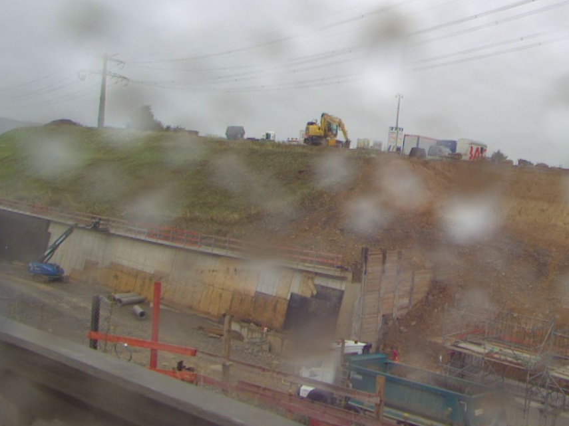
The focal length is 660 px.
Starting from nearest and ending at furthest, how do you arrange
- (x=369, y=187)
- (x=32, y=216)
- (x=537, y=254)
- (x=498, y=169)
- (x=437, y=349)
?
(x=437, y=349) → (x=537, y=254) → (x=369, y=187) → (x=498, y=169) → (x=32, y=216)

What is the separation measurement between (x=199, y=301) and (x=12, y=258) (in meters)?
37.2

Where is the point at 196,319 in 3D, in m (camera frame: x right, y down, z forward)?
(-6.53, 7.94, 52.44)

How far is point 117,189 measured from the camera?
271ft

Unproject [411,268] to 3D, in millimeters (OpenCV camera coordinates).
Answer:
(9977, 4209, 50912)

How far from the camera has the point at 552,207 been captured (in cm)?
5654

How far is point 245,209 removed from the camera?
206 feet

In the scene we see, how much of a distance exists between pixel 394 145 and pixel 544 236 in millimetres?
21397

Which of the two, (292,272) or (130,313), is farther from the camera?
(130,313)

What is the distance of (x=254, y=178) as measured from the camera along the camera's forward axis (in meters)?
69.2

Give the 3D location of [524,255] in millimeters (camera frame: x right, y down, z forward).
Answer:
(20110, 3448, 52796)

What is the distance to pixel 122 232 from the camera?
65759 millimetres

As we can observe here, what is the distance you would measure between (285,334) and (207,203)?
24719mm

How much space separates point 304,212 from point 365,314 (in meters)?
13.9

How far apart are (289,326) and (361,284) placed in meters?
6.09

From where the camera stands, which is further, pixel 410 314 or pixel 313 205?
pixel 313 205

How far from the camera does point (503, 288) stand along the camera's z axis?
166 ft

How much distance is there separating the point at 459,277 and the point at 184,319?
2185cm

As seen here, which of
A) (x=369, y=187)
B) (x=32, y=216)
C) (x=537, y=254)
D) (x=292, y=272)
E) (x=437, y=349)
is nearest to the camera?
(x=437, y=349)

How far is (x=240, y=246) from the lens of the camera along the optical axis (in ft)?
172

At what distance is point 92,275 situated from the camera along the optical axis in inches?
2715

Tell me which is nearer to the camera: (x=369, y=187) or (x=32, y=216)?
(x=369, y=187)

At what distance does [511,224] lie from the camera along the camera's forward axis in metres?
57.2
